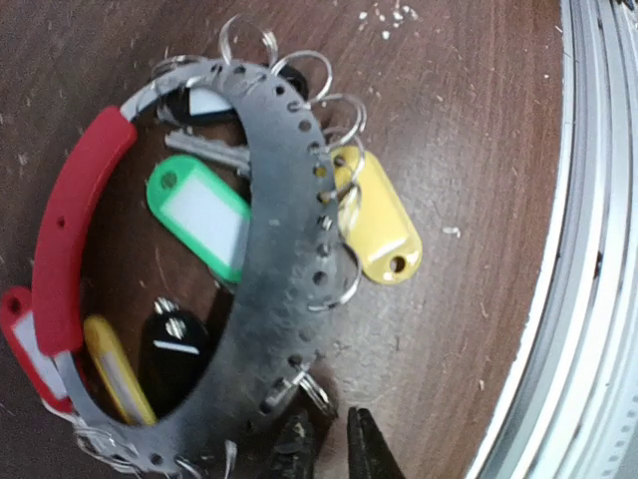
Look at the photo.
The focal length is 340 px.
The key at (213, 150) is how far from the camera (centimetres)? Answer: Roughly 10 cm
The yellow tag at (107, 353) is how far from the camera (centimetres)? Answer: Roughly 9 cm
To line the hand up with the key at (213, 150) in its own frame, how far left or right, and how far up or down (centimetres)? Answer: 4 cm left / 7 cm up
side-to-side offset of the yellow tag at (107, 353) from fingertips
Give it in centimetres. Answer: 7 cm left
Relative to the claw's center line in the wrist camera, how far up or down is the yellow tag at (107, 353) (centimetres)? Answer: 2 cm up
